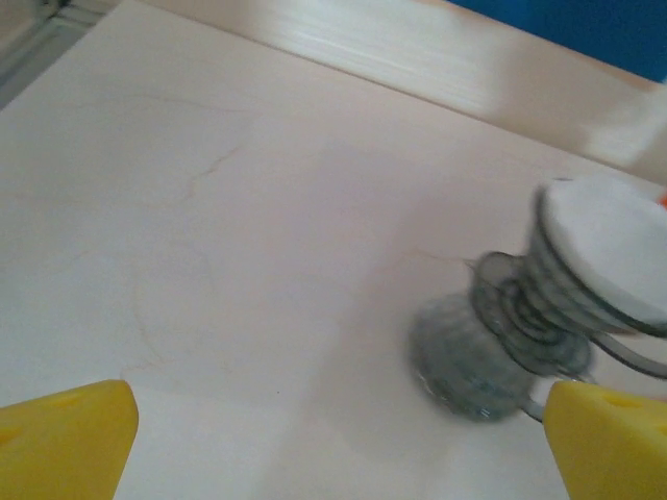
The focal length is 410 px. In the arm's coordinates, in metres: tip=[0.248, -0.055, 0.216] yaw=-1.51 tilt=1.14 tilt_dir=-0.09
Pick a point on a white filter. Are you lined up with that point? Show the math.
White filter: at (610, 250)
Going straight down, the gripper lands: below the picture
Gap right in the picture ≈ 0.145 m
Gap up in the picture ≈ 0.092 m
Picture right, in the arm's axes = (cos(yaw), sin(yaw)) = (cos(-1.51), sin(-1.51)) = (0.061, -0.998)
Picture up, in the arm's axes = (-sin(yaw), cos(yaw)) = (0.998, 0.061)
Move = gap right × picture right + gap up × picture up = 0.145 × (0.061, -0.998) + 0.092 × (0.998, 0.061) = (0.101, -0.139) m
Goal = tip + move = (0.248, -0.055) + (0.101, -0.139) = (0.349, -0.194) m
Distance to move = √(0.101² + (-0.139)²) = 0.172 m
Lined up (within 0.02 m)? 0.172 ≥ 0.02, so no
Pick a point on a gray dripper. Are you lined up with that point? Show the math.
Gray dripper: at (568, 273)
Going straight down, the gripper lands: below the picture
Gap right in the picture ≈ 0.125 m
Gap up in the picture ≈ 0.082 m
Picture right, in the arm's axes = (cos(yaw), sin(yaw)) = (cos(-1.51), sin(-1.51)) = (0.061, -0.998)
Picture up, in the arm's axes = (-sin(yaw), cos(yaw)) = (0.998, 0.061)
Move = gap right × picture right + gap up × picture up = 0.125 × (0.061, -0.998) + 0.082 × (0.998, 0.061) = (0.089, -0.120) m
Goal = tip + move = (0.248, -0.055) + (0.089, -0.120) = (0.337, -0.175) m
Distance to move = √(0.089² + (-0.120)²) = 0.149 m
Lined up (within 0.02 m)? 0.149 ≥ 0.02, so no
